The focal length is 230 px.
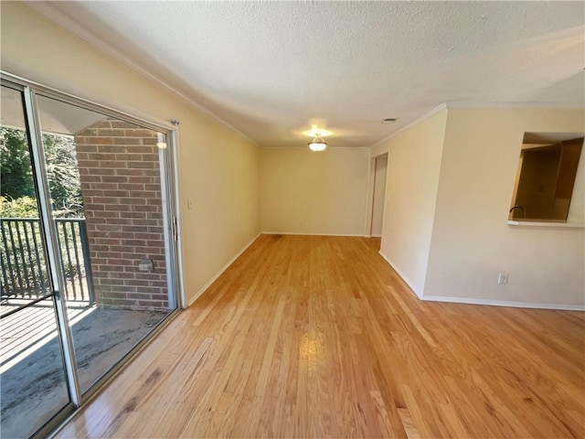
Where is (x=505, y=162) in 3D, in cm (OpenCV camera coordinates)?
(227, -61, 243)

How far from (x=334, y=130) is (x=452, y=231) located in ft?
7.55

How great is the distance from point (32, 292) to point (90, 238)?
2.94 ft

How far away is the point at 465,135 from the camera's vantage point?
244 centimetres

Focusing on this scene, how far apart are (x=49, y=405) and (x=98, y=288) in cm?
105

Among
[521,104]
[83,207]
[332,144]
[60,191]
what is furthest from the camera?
[332,144]

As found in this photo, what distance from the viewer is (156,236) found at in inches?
93.0

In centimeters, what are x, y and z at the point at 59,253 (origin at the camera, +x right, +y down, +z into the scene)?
(-132, 19, 130)

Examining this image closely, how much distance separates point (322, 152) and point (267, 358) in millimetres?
4825

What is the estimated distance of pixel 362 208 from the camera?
19.2 feet

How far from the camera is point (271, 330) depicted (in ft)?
7.19

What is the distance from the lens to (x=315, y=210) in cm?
595

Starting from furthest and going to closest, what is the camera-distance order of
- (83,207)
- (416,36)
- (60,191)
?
(83,207) > (60,191) > (416,36)

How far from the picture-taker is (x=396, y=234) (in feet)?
12.5

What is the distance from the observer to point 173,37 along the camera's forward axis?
4.35 ft

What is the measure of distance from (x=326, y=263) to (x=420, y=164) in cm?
209

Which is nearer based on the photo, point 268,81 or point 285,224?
point 268,81

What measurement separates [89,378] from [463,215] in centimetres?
371

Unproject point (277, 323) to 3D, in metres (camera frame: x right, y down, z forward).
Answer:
(-0.15, 1.05, 2.30)

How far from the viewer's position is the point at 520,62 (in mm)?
1546

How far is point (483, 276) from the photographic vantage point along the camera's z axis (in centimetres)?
269

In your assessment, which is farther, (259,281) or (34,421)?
(259,281)

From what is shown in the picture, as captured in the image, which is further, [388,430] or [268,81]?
[268,81]
